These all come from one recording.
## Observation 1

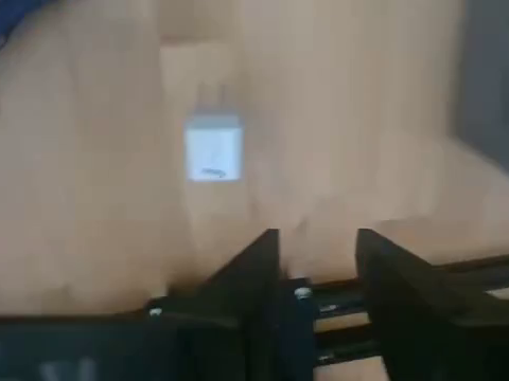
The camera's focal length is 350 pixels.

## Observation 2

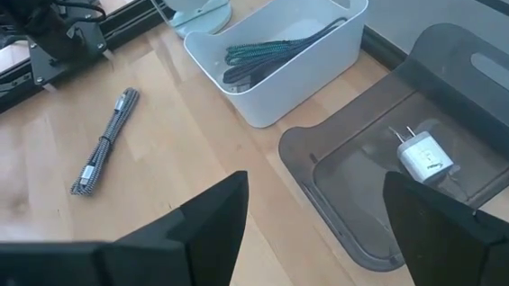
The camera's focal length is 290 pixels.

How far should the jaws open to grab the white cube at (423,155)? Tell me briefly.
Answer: 4 cm
